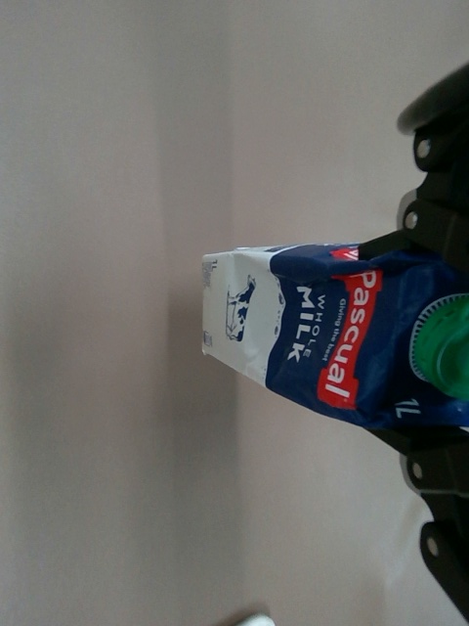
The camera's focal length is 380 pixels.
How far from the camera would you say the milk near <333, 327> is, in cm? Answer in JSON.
{"answer_cm": 15.0}
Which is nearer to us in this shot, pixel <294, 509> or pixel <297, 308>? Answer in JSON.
{"answer": "pixel <297, 308>"}
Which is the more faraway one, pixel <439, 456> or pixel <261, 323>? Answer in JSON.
{"answer": "pixel <261, 323>"}
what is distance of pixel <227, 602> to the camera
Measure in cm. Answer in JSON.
{"answer_cm": 44.3}
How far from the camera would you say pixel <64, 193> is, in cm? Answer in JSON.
{"answer_cm": 32.1}
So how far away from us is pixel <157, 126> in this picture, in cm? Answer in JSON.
{"answer_cm": 36.2}
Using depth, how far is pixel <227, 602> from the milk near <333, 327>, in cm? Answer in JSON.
{"answer_cm": 45.0}
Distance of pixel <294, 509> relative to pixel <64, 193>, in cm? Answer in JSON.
{"answer_cm": 45.9}
